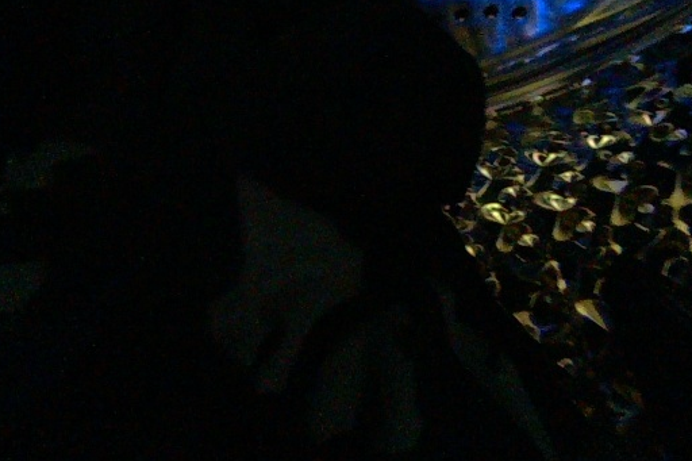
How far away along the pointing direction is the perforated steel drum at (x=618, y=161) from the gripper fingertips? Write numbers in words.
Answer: Eighteen centimetres
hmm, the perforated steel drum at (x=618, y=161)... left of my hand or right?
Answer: Right
